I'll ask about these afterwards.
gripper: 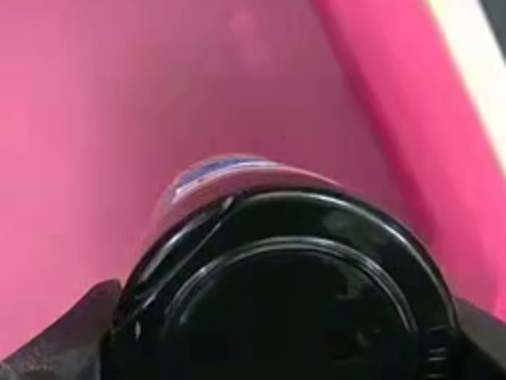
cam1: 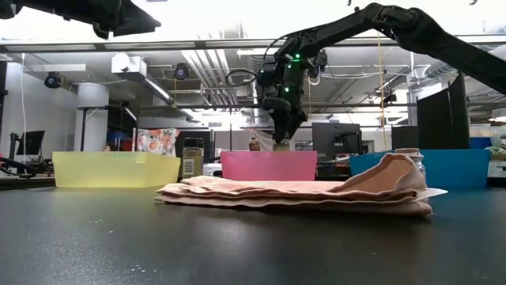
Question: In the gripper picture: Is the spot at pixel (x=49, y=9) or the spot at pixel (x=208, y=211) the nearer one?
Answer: the spot at pixel (x=208, y=211)

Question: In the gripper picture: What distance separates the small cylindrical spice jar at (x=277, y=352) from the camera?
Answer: 0.086m

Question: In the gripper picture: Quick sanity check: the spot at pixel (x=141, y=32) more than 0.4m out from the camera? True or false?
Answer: false

